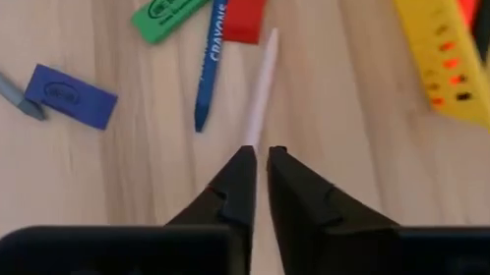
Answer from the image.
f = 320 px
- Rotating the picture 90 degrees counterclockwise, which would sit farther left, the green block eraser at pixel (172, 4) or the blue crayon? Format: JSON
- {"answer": "the green block eraser"}
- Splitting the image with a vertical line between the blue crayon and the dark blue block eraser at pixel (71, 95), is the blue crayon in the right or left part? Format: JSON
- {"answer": "right"}
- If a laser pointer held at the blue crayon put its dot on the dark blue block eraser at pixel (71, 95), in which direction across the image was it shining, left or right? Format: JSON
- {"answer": "left"}
